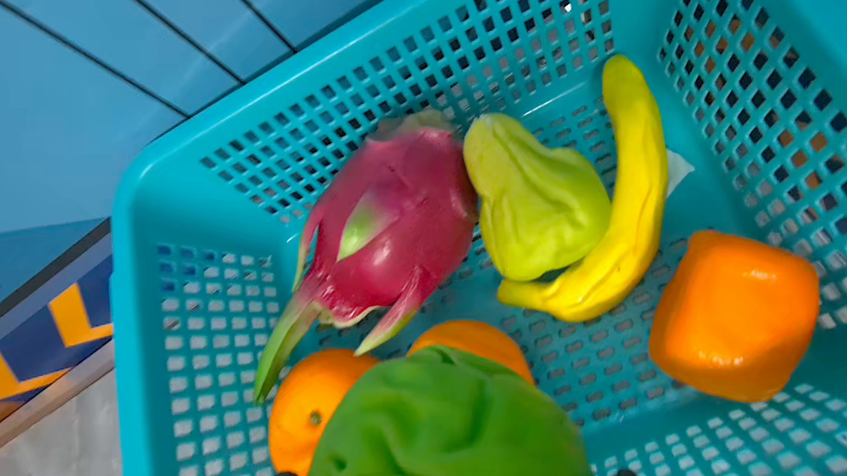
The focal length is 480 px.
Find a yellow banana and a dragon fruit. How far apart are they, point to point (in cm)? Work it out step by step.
Yellow banana: pixel (588, 289), depth ~ 24.8 cm
Dragon fruit: pixel (391, 222), depth ~ 23.7 cm
Difference in the image plane ~ 10.7 cm
Depth difference = 24.8 - 23.7 = 1.1 cm
Total distance = sqrt(difference in the image plane**2 + depth difference**2) = sqrt(10.7**2 + 1.1**2) = 10.8 cm
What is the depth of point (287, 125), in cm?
27.8
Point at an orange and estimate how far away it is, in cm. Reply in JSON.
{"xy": [320, 381], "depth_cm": 25.8}
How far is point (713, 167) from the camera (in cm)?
26.6
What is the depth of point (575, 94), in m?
0.308
